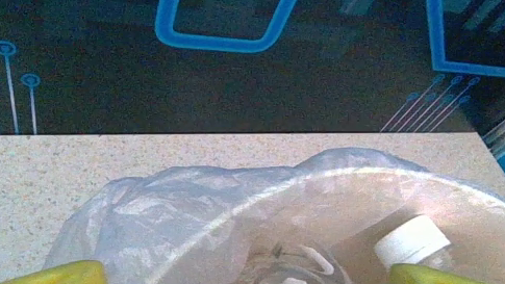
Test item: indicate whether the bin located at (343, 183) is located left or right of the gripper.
Right.
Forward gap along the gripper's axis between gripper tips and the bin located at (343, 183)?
0.063 m.
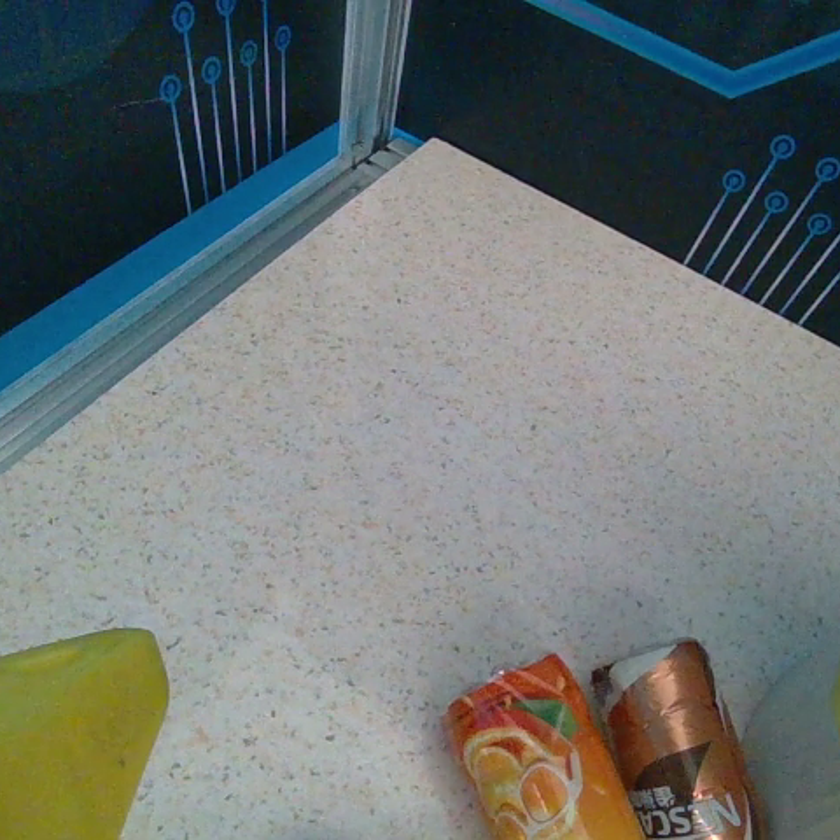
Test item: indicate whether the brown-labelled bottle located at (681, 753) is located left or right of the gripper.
Right.
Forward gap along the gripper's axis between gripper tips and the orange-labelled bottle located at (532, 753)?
0.115 m.
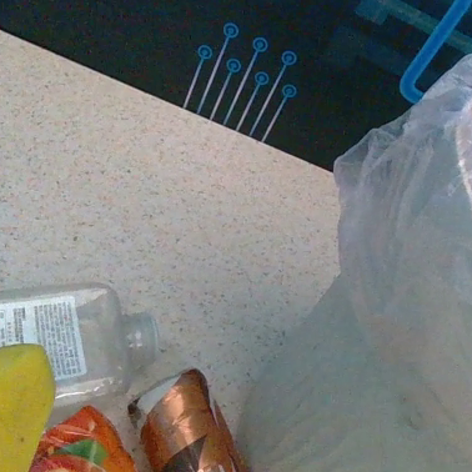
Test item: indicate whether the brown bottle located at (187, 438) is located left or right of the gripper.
Left.
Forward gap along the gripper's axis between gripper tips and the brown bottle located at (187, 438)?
0.137 m.
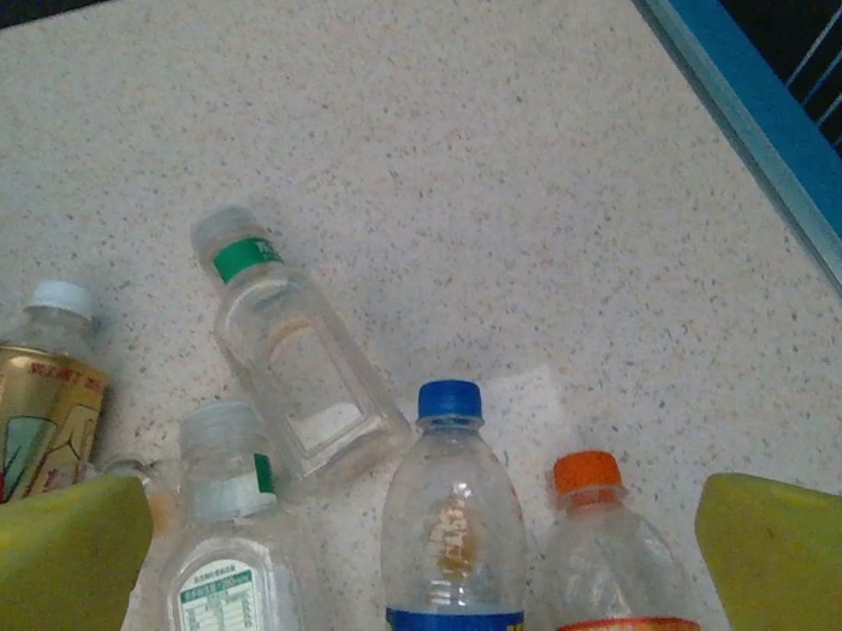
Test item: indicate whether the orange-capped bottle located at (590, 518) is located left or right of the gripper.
Right.
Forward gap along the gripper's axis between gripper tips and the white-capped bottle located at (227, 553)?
0.086 m.
